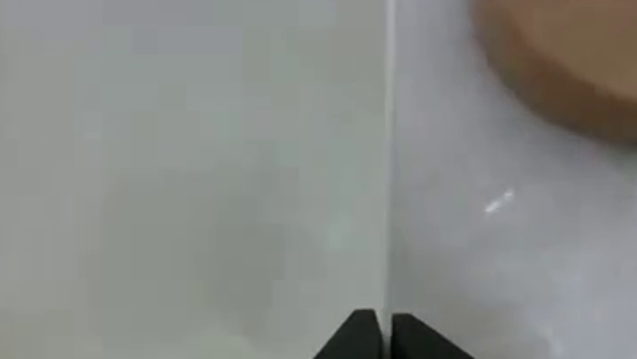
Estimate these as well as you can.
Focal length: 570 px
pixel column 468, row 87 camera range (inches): 9.4
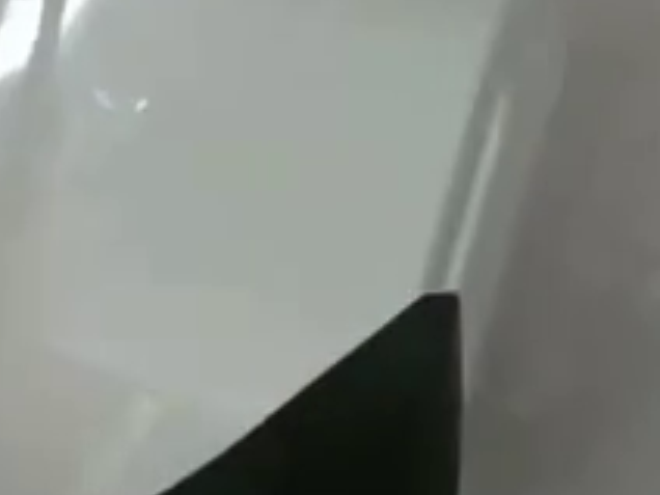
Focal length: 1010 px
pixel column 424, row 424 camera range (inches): 3.2
